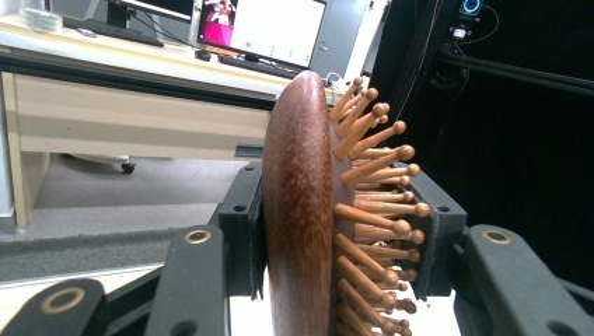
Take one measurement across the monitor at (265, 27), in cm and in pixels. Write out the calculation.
Real size ≈ 60.6 cm
Opposite edges: (201, 17), (317, 35)
Size in pixels = √((317 − 201)² + (35 − 17)²) = 117 px
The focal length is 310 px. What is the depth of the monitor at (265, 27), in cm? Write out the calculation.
Depth = focal length × real size / size in pixels = 310 × 60.6 / 117 = 160.6 cm
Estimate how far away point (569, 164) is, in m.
0.952
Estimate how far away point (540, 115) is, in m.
1.013
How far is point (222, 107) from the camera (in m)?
1.301
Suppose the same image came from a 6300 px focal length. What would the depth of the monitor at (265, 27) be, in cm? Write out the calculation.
Depth = focal length × real size / size in pixels = 6300 × 60.6 / 117 = 3263.1 cm
